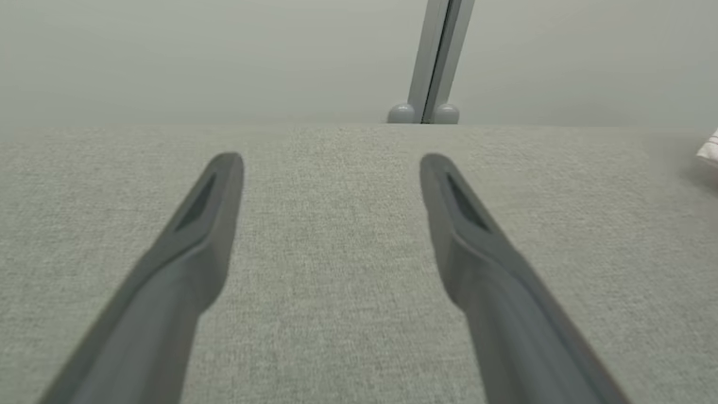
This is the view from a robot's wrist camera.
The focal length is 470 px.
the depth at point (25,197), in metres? Approximately 0.248 m.
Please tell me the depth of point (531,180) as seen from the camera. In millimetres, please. Point (531,180) sits about 312 mm away.
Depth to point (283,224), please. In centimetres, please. Estimated at 25.0 cm.
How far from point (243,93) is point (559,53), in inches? Looks like 18.3 in.
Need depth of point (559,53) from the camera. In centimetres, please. I'd estimate 66.8 cm.
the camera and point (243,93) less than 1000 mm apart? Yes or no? yes
